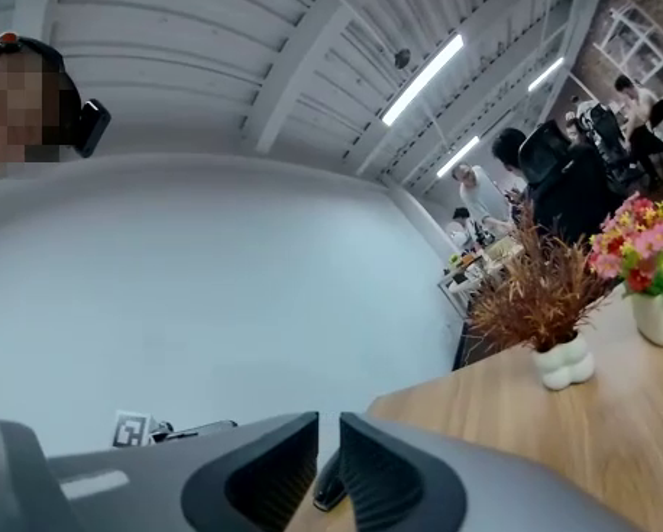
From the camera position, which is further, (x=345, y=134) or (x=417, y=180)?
(x=417, y=180)

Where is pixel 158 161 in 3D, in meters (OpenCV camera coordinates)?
(-1.142, -0.748, 1.217)

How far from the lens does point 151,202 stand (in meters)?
1.085

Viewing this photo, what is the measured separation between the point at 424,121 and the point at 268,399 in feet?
14.741

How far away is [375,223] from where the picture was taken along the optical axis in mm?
2702

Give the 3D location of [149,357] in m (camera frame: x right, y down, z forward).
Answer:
(-0.709, 0.324, 0.649)

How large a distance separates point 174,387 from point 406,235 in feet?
10.366

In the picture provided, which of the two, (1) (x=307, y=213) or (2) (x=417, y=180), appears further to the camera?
(2) (x=417, y=180)

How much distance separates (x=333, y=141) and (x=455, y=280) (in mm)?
2265

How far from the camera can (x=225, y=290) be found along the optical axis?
1.029 meters

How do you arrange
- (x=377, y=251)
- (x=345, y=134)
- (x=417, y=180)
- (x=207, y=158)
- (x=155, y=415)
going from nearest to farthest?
(x=155, y=415), (x=207, y=158), (x=377, y=251), (x=345, y=134), (x=417, y=180)

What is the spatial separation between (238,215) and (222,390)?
1106 mm

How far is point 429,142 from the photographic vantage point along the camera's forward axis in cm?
373.2

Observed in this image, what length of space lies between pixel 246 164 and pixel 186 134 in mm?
558

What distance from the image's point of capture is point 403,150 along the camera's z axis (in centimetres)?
391.3

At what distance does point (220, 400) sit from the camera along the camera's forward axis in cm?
70.0

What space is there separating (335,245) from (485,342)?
179.9 centimetres

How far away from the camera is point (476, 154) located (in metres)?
4.433

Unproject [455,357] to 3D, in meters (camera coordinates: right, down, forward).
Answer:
(1.278, 0.892, 1.927)

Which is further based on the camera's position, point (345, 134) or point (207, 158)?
point (345, 134)

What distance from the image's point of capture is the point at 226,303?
989mm

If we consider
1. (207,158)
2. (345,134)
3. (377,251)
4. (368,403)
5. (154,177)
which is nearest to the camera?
(368,403)

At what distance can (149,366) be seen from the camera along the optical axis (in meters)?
0.629
